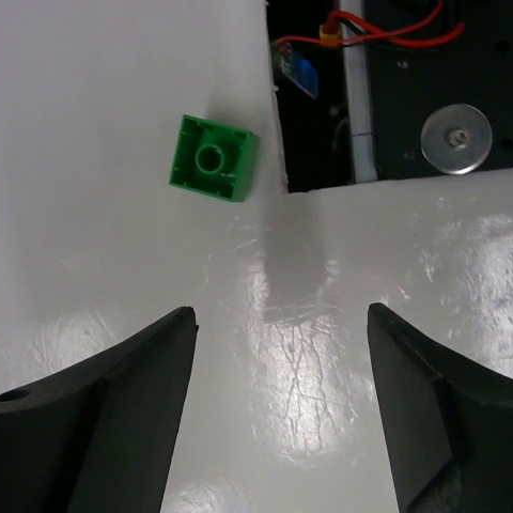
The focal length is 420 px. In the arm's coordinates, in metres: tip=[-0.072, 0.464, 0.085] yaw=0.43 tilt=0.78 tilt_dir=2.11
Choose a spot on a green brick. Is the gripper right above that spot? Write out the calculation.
Green brick: at (214, 160)
Spot straight below the gripper: (300, 286)
Offset right in the picture ~ -0.037 m
Offset up in the picture ~ 0.061 m
Picture right, in the arm's axes = (cos(yaw), sin(yaw)) = (cos(0.43), sin(0.43)) = (0.909, 0.417)
Picture up, in the arm's axes = (-sin(yaw), cos(yaw)) = (-0.417, 0.909)
Move = offset right * picture right + offset up * picture up = -0.037 * (0.909, 0.417) + 0.061 * (-0.417, 0.909) = (-0.059, 0.040) m
Goal = tip + move = (-0.072, 0.464) + (-0.059, 0.040) = (-0.131, 0.504) m
Length of the move = sqrt((-0.059)**2 + 0.040**2) = 0.071 m
Lined up (within 0.02 m)? 0.071 >= 0.02, so no
